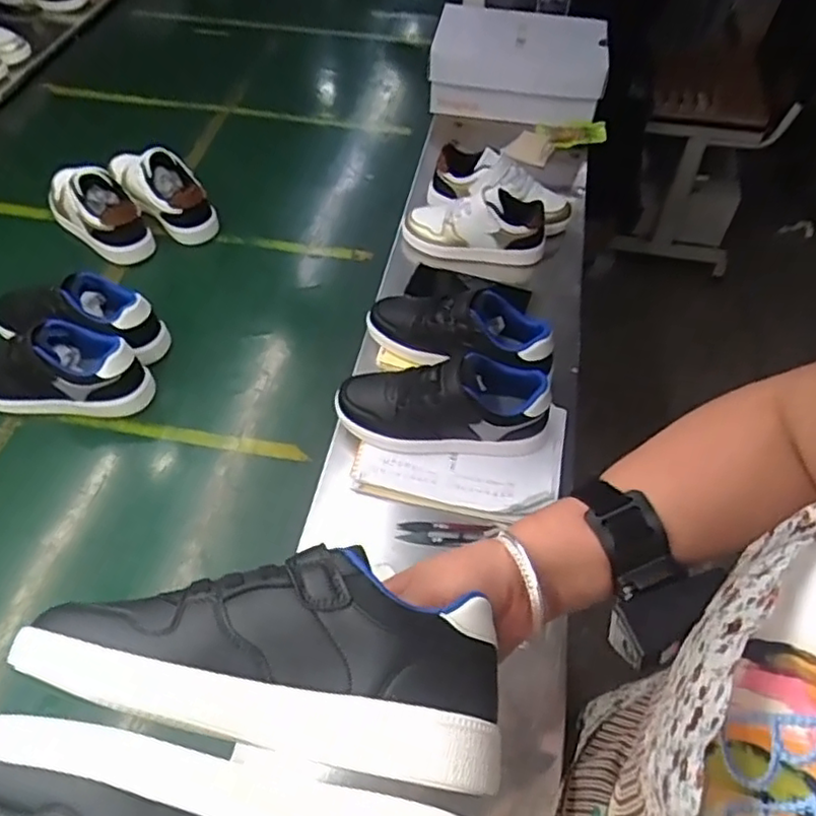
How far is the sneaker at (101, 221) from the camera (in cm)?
96.2
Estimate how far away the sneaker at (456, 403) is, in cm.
70.0
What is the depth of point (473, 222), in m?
0.865
